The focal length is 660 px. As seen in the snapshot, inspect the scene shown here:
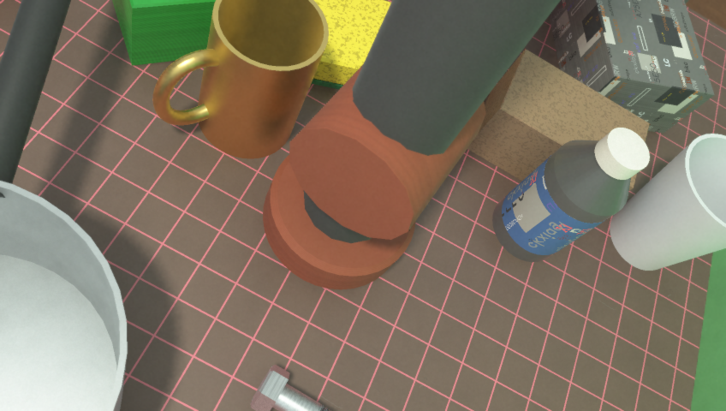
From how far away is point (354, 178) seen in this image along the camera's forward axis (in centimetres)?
33.3

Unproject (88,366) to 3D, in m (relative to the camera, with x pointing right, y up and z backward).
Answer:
(-0.154, -0.090, -0.372)

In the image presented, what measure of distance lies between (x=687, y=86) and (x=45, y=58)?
18.79 inches

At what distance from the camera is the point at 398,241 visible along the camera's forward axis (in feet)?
1.42

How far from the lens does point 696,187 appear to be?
515mm

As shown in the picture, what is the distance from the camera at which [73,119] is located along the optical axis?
436 millimetres

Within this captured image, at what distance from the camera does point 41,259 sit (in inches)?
14.85

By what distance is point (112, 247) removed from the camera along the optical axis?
1.340ft

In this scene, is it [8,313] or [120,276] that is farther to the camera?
[120,276]

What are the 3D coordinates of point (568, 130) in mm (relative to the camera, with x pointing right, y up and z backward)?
(151, 55, -488)

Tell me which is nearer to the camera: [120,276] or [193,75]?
[120,276]

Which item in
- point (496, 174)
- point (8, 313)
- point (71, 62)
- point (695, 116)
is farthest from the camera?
point (695, 116)

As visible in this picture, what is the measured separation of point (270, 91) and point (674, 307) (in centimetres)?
36.0

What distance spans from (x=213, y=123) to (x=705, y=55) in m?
0.52

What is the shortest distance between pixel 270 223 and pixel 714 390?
1.966ft

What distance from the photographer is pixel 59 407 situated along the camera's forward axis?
35.9 centimetres

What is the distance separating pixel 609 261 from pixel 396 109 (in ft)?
0.99

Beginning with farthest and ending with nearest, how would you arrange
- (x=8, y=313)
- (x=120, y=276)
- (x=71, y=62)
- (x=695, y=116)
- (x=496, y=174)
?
(x=695, y=116)
(x=496, y=174)
(x=71, y=62)
(x=120, y=276)
(x=8, y=313)

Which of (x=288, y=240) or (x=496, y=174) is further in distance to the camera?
(x=496, y=174)

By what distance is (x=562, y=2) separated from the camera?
0.61 m

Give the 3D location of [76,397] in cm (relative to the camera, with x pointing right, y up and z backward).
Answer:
(-15.7, -10.6, -36.3)

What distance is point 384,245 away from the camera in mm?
427

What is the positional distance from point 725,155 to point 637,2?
166mm
